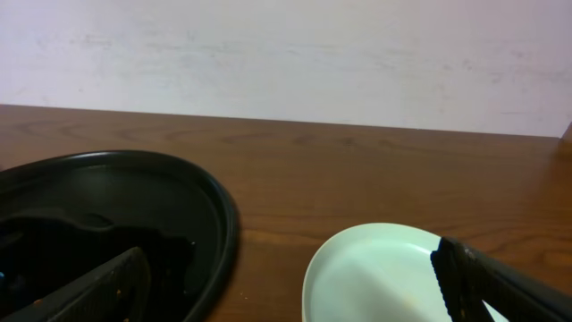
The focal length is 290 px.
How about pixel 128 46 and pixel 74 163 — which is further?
pixel 128 46

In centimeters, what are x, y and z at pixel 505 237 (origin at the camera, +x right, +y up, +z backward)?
(26.8, -9.4, -34.7)

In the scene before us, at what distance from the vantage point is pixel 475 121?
60.7 cm

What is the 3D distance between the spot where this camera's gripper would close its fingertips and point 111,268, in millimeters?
50

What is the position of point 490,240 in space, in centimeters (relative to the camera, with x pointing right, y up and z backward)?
(24.6, -9.6, -34.1)

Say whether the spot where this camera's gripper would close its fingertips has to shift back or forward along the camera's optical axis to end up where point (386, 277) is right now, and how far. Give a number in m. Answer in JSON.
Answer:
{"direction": "forward", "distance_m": 0.187}

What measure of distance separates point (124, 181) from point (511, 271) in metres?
0.429

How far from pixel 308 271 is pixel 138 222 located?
0.682ft

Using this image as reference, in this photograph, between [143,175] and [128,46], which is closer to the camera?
[143,175]

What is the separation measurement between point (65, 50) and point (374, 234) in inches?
25.50

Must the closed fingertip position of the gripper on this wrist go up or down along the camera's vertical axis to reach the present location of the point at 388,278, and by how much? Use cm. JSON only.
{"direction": "down", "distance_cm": 8.1}

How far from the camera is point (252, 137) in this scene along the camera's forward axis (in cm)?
54.3

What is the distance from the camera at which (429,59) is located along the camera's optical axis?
54.5cm

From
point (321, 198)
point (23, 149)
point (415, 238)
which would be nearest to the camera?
point (415, 238)

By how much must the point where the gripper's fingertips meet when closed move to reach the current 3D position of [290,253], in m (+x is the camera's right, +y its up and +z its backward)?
(0.008, -0.065, -0.215)

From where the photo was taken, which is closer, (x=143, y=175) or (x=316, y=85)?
(x=143, y=175)

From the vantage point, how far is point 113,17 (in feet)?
1.720

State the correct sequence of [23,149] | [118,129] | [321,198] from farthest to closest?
[118,129] → [23,149] → [321,198]

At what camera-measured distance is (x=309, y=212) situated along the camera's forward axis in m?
0.369

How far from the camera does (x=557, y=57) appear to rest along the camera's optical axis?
53.8 centimetres

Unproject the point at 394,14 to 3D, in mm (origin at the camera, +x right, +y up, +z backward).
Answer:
(196, 255, -508)

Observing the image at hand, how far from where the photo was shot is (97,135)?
518mm

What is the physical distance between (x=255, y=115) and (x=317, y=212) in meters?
0.309

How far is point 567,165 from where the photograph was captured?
510 mm

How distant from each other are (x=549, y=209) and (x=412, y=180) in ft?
0.591

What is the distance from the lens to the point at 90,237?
0.310 meters

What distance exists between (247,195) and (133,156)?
0.597 ft
